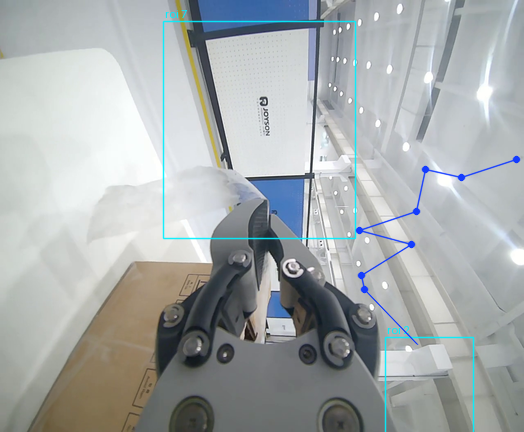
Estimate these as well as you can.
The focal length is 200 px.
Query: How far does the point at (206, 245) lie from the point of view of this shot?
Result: The camera is 197.9 cm from the point at (206, 245).
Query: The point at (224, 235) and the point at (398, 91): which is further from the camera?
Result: The point at (398, 91) is further.
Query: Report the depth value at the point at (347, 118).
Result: I'd estimate 621.4 cm.
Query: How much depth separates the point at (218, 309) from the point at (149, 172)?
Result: The gap is 27.3 cm.
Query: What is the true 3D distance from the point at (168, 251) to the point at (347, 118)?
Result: The distance is about 722.1 cm.
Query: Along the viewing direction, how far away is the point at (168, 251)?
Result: The camera is 39.5 cm from the point at (168, 251).
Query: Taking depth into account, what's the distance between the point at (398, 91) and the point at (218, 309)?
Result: I'd say 584.3 cm.
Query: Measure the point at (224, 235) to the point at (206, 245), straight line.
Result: Around 199.1 cm.
